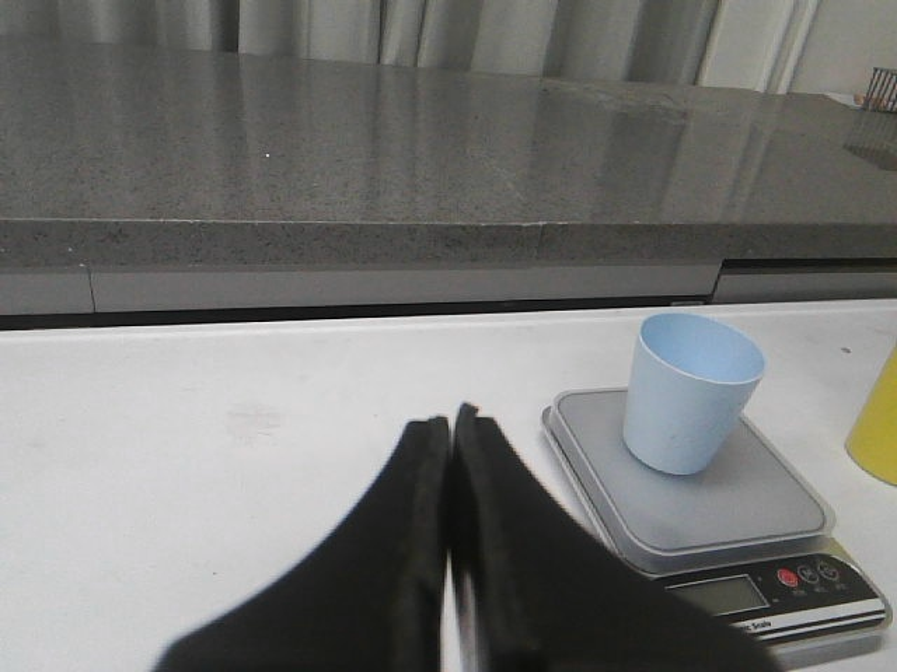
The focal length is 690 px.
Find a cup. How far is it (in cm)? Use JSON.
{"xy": [680, 434], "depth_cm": 41.4}
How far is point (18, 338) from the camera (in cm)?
54.0
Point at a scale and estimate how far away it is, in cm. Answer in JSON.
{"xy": [733, 535], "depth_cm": 40.2}
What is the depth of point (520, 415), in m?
0.531
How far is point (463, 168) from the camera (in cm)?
72.1
